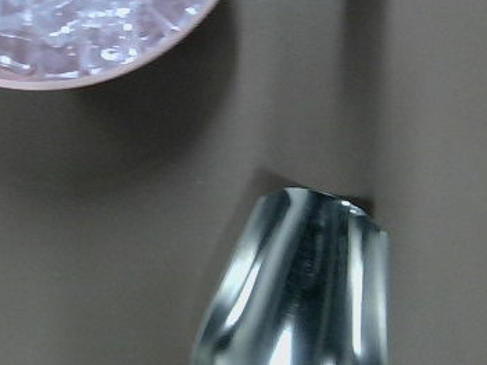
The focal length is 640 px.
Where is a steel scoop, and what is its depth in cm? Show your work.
Location: (289, 354)
Endpoints: (199, 335), (385, 335)
Span in the image = 385 − 199 = 186 px
True span ≈ 9.9 cm
Distance from the camera = focal length × true span / span in the image = 640 × 9.9 / 186 = 34.1 cm
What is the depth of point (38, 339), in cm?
37.2
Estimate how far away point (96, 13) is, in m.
0.317
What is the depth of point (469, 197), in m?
0.362
